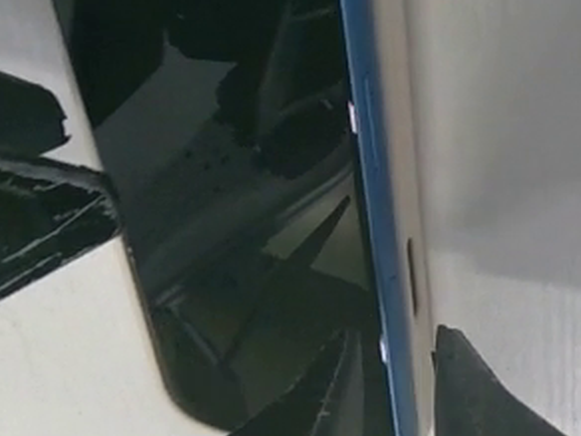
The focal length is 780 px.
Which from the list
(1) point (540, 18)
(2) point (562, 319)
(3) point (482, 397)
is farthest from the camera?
(2) point (562, 319)

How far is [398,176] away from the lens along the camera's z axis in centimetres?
14.7

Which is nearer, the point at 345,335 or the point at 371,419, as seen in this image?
the point at 345,335

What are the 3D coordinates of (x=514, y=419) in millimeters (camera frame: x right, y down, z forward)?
(28, 25, 94)

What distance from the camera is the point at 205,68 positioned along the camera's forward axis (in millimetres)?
152

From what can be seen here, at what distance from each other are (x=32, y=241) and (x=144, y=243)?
45 millimetres

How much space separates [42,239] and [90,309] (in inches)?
3.50

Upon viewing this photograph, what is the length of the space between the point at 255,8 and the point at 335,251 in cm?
4.8

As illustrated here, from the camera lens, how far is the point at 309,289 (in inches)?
6.44

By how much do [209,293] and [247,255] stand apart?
0.017 meters

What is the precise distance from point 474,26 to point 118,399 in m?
0.160

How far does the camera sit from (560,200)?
0.145 meters

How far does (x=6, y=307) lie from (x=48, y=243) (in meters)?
0.113

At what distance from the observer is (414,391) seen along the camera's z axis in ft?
0.539

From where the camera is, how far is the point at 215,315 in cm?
18.2

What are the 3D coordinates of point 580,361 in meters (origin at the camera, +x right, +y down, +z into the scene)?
(0.062, 0.031, 0.158)

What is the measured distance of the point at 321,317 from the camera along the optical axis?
0.540ft

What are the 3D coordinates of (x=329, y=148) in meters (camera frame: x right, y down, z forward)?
(0.007, -0.013, 0.146)

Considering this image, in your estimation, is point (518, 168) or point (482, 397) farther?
point (518, 168)

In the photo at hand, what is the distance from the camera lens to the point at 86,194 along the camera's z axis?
14.4cm

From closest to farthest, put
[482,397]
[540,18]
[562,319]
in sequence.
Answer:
[482,397]
[540,18]
[562,319]

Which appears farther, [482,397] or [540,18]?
[540,18]

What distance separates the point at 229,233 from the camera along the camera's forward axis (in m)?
0.169
